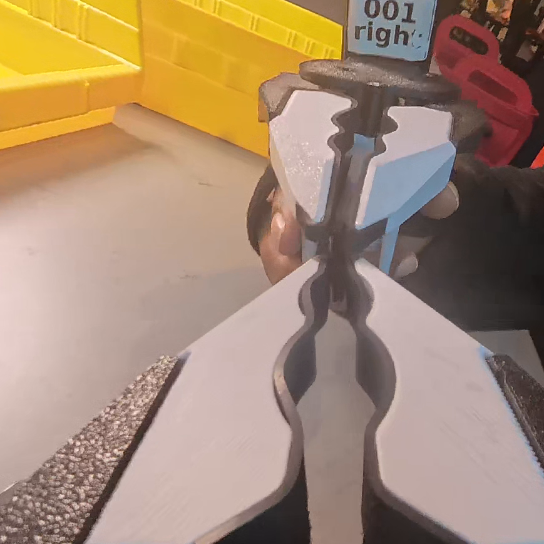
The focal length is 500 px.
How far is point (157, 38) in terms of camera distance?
0.468 m

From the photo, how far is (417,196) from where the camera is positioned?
14.8 cm

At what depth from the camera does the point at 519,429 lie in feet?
0.244

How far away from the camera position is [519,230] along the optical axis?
0.350 metres

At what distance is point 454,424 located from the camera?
0.077 meters

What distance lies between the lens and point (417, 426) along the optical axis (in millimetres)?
77

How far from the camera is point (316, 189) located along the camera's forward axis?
0.137 meters

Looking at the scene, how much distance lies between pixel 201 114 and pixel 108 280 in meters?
0.250

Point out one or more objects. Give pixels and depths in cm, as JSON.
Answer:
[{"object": "open yellow tray", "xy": [2, 111], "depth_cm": 34.0}]

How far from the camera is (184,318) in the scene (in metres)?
0.287

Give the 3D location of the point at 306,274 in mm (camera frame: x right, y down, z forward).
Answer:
(9, 1, 122)

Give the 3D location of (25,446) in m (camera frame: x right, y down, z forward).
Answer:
(-0.092, 0.069, 0.205)
